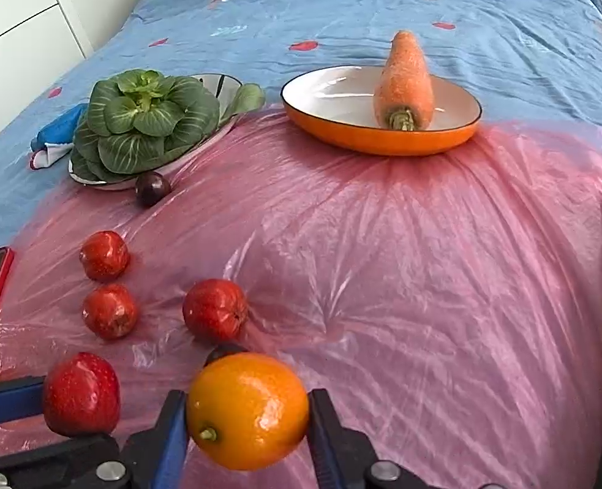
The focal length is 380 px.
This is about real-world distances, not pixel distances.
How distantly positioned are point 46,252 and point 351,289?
245 mm

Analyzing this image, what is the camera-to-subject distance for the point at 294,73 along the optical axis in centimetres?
40.4

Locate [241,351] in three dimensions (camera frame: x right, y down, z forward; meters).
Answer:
(-0.027, 0.049, 0.168)

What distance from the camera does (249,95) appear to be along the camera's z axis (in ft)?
1.083

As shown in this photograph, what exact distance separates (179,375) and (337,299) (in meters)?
0.086

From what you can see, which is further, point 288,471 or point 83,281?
point 83,281

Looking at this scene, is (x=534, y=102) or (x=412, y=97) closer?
(x=412, y=97)

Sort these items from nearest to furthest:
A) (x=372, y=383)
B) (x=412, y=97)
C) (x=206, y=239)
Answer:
(x=372, y=383)
(x=206, y=239)
(x=412, y=97)

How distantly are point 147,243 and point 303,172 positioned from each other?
0.117 m

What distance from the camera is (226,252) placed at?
0.703 feet

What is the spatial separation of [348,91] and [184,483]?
1.148ft

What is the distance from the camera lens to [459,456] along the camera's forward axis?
124 mm

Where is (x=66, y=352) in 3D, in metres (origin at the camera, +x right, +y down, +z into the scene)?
(-0.141, 0.062, 0.189)

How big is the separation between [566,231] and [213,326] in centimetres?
21.1

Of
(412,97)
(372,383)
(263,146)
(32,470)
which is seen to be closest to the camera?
(32,470)

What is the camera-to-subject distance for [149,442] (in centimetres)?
7.8

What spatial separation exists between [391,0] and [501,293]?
0.706 metres

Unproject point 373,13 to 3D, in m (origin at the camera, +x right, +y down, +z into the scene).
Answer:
(0.140, -0.412, 0.571)

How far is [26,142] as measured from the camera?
47.8cm

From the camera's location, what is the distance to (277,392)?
0.318ft

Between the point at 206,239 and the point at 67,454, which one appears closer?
the point at 67,454

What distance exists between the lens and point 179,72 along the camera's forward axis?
1.551 ft

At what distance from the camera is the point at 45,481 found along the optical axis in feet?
0.277
